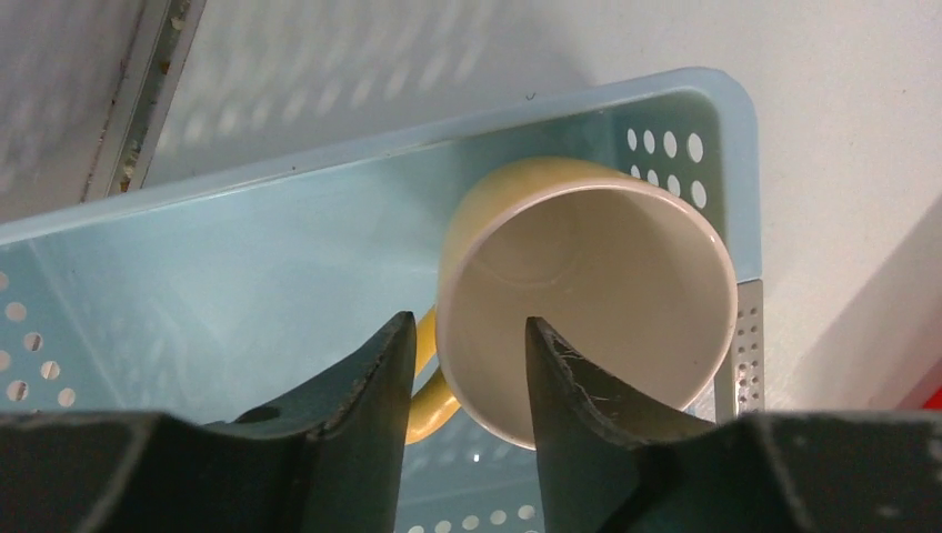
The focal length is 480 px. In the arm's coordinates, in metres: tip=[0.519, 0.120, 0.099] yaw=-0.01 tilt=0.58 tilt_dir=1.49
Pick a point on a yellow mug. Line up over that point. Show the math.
Yellow mug: at (589, 255)
Spot straight below the gripper: (463, 259)
Error right in the picture ≈ 0.051 m
Error up in the picture ≈ 0.009 m
Picture right, in the arm's axes = (cos(yaw), sin(yaw)) = (cos(-0.01), sin(-0.01)) = (1.000, -0.010)
Picture up, in the arm's axes = (-sin(yaw), cos(yaw)) = (0.010, 1.000)
Move = error right × picture right + error up × picture up = 0.051 × (1.000, -0.010) + 0.009 × (0.010, 1.000) = (0.051, 0.008) m
Target = tip + move = (0.519, 0.120) + (0.051, 0.008) = (0.570, 0.128) m
Distance to move = √(0.051² + 0.008²) = 0.052 m
Already lined up (within 0.02 m)? 0.052 ≥ 0.02, so no
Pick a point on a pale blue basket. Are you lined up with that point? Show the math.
Pale blue basket: at (221, 221)
Spot straight below the gripper: (463, 259)
Error right in the picture ≈ -0.107 m
Error up in the picture ≈ 0.021 m
Picture right, in the arm's axes = (cos(yaw), sin(yaw)) = (cos(-0.01), sin(-0.01)) = (1.000, -0.010)
Picture up, in the arm's axes = (-sin(yaw), cos(yaw)) = (0.010, 1.000)
Move = error right × picture right + error up × picture up = -0.107 × (1.000, -0.010) + 0.021 × (0.010, 1.000) = (-0.107, 0.022) m
Target = tip + move = (0.519, 0.120) + (-0.107, 0.022) = (0.412, 0.142) m
Distance to move = √((-0.107)² + 0.022²) = 0.109 m
Lined up (within 0.02 m)? 0.109 ≥ 0.02, so no
